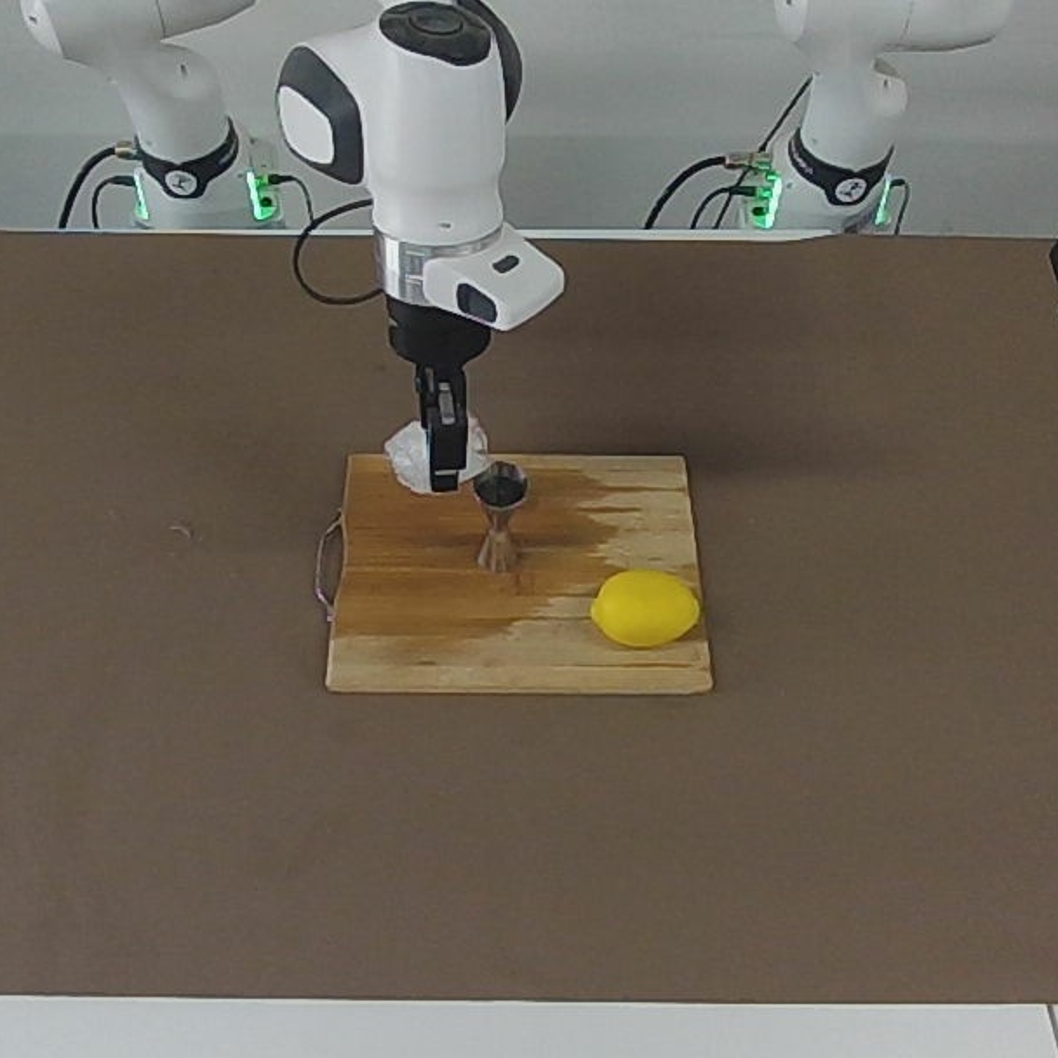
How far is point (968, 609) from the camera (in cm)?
96.4
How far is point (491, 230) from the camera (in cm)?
70.4
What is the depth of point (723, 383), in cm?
112.0
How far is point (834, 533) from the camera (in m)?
1.015
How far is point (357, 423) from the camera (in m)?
1.083
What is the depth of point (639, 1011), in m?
0.774
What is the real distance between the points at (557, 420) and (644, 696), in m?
0.305
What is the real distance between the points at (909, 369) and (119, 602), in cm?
82.2
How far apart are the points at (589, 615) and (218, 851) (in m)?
0.356
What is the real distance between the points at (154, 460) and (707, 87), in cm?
123.2
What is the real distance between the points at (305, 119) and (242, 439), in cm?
44.4
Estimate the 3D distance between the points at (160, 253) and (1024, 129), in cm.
155.0
